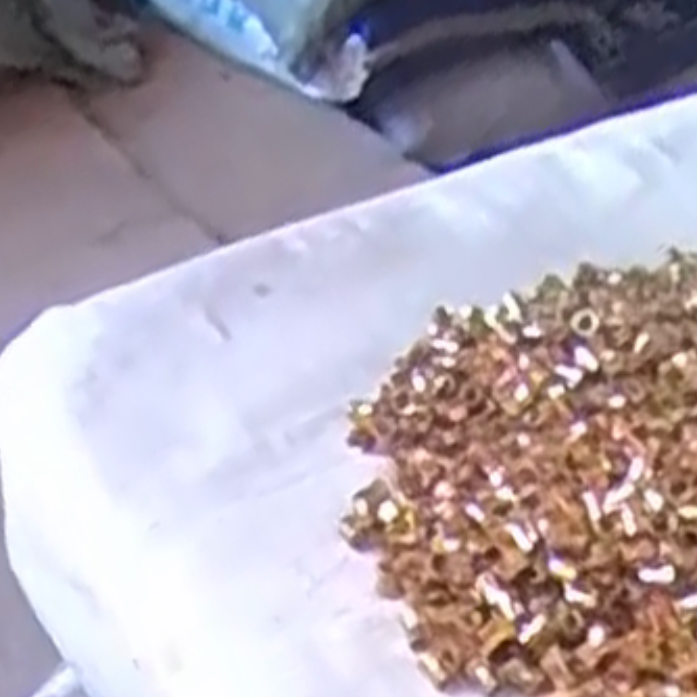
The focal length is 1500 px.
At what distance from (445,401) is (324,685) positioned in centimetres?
13.5

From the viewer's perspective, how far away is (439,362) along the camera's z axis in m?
0.569

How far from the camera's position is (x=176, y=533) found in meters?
0.511

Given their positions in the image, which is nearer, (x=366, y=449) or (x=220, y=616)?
(x=220, y=616)

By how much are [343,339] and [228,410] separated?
0.064m

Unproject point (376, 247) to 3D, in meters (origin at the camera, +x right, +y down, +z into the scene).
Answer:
(0.012, -0.044, 0.652)

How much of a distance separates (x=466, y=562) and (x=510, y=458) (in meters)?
0.048

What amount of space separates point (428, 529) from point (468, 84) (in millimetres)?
1312

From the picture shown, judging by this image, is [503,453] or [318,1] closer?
[503,453]

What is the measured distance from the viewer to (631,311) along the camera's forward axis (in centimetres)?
56.4

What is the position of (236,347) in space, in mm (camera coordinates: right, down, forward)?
(-44, 0, 600)

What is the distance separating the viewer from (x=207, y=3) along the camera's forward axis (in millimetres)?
1860

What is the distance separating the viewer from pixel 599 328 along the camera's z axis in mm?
553

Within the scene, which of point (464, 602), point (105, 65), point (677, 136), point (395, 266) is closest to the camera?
point (464, 602)

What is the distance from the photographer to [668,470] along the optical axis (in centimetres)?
47.0

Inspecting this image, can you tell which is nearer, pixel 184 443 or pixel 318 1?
pixel 184 443

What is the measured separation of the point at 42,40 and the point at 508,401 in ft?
4.806

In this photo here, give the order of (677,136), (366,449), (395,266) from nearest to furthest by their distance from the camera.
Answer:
(366,449) < (395,266) < (677,136)

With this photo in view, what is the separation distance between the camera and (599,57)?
189.0 cm

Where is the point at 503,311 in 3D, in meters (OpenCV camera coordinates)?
(0.061, -0.014, 0.587)

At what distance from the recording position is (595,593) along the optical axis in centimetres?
45.2

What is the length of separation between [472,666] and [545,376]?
0.128 metres

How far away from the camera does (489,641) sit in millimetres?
454
